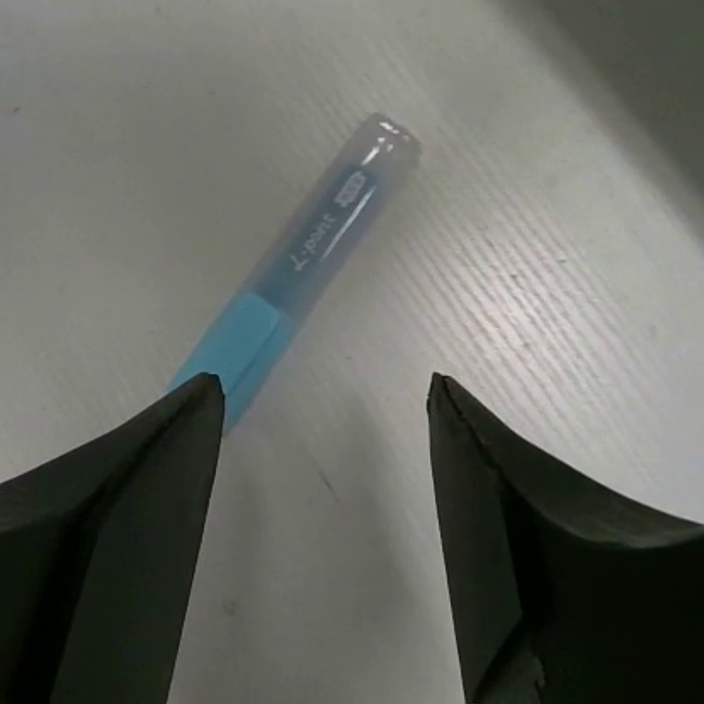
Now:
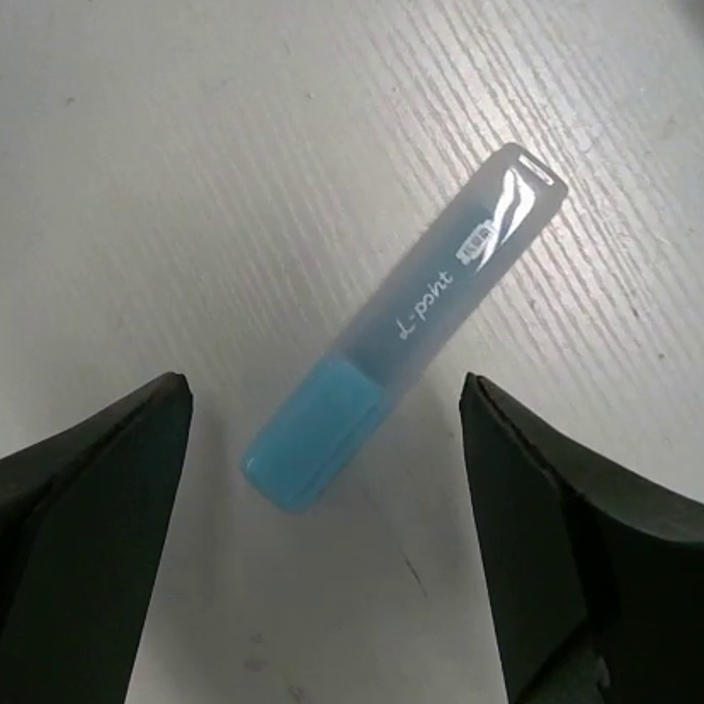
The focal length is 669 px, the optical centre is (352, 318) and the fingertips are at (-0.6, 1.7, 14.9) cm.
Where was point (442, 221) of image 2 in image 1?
[324, 178]
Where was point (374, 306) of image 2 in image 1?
[274, 250]
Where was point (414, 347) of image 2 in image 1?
[307, 278]
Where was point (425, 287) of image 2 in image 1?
[312, 227]
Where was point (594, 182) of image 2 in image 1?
[445, 143]
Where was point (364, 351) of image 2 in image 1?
[268, 285]
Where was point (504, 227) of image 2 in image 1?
[372, 177]
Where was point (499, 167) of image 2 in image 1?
[366, 133]
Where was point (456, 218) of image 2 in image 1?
[335, 175]
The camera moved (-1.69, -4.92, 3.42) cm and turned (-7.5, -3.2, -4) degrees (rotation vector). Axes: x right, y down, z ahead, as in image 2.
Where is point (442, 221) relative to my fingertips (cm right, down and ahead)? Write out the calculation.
Same point in image 1: (324, 178)
Lens distortion: small
Without the rotation = (324, 178) rotated by (7.5, 3.2, 4) degrees = (374, 83)
Parallax in y = 83 - 221 = -138 px
Pixels from centre = 83 - 318 = -235 px
Depth = (focal length * move down - pixels from centre * move ahead) / parallax = (669 * (-4.92) - (-235) * 3.42) / (-138) = (-3291.48 - (-803.7)) / (-138) = -2487.78 / (-138) = 18.0 cm
Right of the camera = (x - centre x) * depth / focal length = (442 - 352) * 18.0 / 669 = 2.4 cm
Down from the camera = (y - centre y) * depth / focal length = (221 - 318) * 18.0 / 669 = -2.6 cm
From the fingertips = (right, down, depth) - fingertips = (2.4, -2.6, 18.0) - (-0.6, 1.7, 14.9) = (3.0, -4.3, 3.1) cm
If I closed now, would that point be between the fingertips? no
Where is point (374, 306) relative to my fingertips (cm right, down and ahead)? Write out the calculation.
Same point in image 1: (274, 250)
Lens distortion: small
Without the rotation = (274, 250) rotated by (7.5, 3.2, 4) degrees = (318, 156)
Parallax in y = 156 - 306 = -150 px
Pixels from centre = 156 - 318 = -162 px
Depth = (focal length * move down - pixels from centre * move ahead) / parallax = (669 * (-4.92) - (-162) * 3.42) / (-150) = (-3291.48 - (-554.04)) / (-150) = -2737.44 / (-150) = 18.2 cm
Right of the camera = (x - centre x) * depth / focal length = (374 - 352) * 18.2 / 669 = 0.6 cm
Down from the camera = (y - centre y) * depth / focal length = (306 - 318) * 18.2 / 669 = -0.3 cm
From the fingertips = (right, down, depth) - fingertips = (0.6, -0.3, 18.2) - (-0.6, 1.7, 14.9) = (1.2, -2.0, 3.3) cm
If I closed now, would that point be between the fingertips? no
